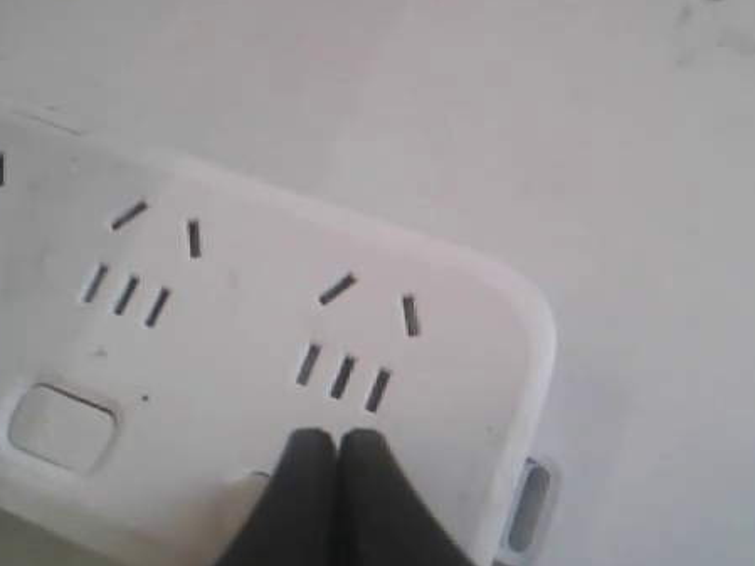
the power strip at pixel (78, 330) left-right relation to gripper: Left.
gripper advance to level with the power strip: 0.020 metres.
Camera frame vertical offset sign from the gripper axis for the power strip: Up.
